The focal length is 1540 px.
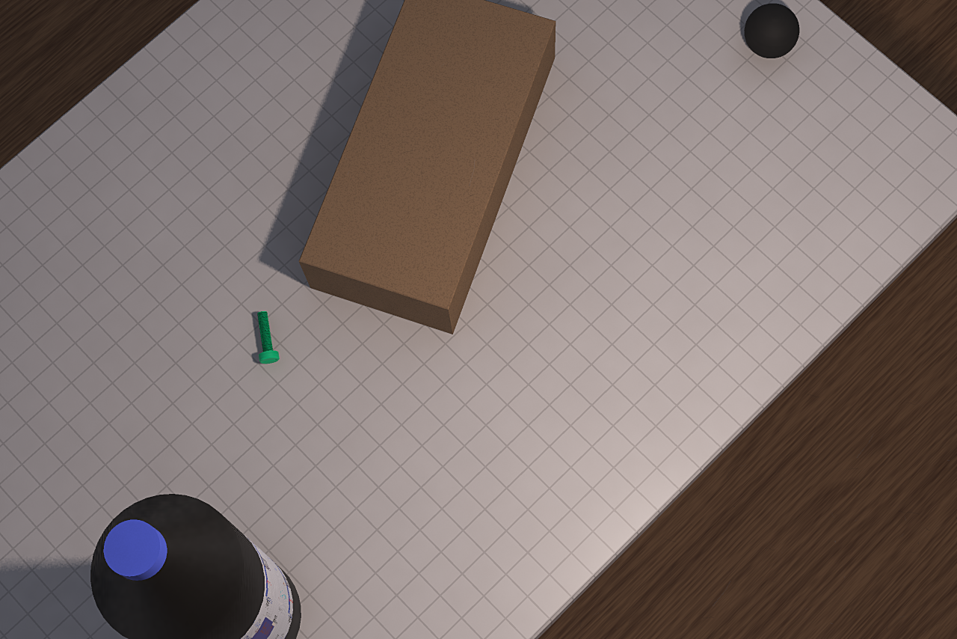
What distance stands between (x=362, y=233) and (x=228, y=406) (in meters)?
0.167

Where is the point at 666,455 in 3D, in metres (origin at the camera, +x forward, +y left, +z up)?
(1.130, -0.138, -0.100)

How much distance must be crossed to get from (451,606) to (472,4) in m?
0.454

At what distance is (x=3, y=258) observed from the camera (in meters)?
1.196

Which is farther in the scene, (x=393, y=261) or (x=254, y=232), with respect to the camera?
(x=254, y=232)

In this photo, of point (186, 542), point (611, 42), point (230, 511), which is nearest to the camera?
point (186, 542)

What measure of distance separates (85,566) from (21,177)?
1.038 feet

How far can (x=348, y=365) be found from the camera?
3.805 feet

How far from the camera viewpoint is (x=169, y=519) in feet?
2.805

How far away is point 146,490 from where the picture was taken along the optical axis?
1137 mm

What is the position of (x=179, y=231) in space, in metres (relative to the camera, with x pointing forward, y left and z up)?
(1.197, 0.233, 0.068)

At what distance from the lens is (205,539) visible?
86.3cm

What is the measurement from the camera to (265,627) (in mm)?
987

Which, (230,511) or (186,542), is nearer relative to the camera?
(186,542)

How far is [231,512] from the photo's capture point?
112.9cm

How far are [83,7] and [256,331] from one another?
110.6 centimetres

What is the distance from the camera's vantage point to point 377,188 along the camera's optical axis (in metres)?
1.134

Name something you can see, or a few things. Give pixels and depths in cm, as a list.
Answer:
- bottle (188,576): 84.5 cm
- box (430,159): 114.0 cm
